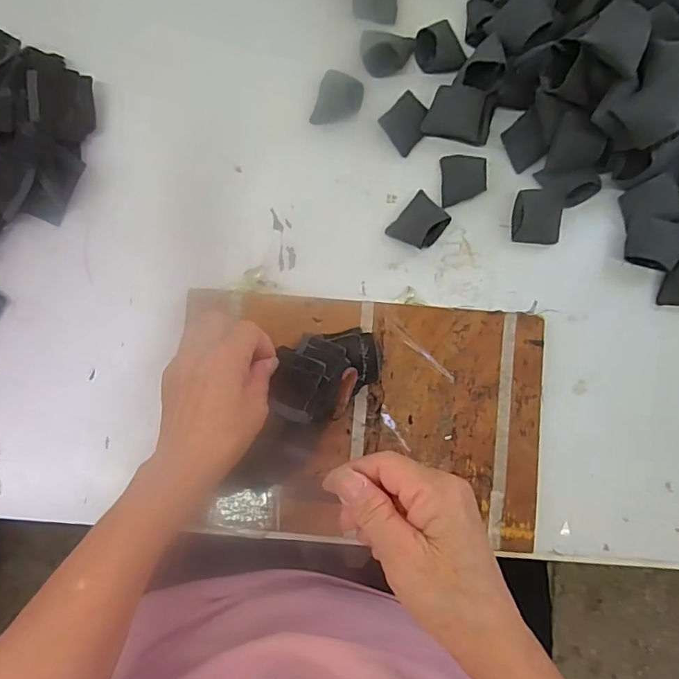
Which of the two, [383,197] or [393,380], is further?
[383,197]

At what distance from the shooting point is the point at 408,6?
445 mm

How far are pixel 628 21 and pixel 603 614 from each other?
1.15 m

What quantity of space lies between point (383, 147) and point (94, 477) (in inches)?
13.61

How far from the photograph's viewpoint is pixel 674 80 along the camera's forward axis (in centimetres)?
36.4

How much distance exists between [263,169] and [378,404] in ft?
0.69

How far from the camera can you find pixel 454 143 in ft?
1.41

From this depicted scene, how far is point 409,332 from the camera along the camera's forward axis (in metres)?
0.39

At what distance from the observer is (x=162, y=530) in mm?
288

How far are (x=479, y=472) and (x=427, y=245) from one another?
0.593 feet

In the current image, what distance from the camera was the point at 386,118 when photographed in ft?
1.40

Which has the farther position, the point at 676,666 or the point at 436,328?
the point at 676,666

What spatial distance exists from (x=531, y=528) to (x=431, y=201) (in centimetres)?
25.7

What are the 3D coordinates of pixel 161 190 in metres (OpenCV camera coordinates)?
(-0.143, -0.119, 0.411)

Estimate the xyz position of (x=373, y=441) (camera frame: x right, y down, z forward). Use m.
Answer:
(0.025, 0.077, 0.379)

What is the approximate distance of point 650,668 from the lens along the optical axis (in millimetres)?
1084

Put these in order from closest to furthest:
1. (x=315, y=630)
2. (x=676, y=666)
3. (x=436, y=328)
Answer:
(x=315, y=630) → (x=436, y=328) → (x=676, y=666)

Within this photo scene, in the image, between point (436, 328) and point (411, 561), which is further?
point (436, 328)

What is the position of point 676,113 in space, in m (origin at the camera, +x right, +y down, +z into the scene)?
(0.219, -0.146, 0.362)

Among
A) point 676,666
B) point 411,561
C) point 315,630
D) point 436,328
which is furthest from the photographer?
point 676,666

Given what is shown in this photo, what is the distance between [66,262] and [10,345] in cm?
7.9

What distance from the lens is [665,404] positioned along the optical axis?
410 mm

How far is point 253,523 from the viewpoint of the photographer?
0.36m
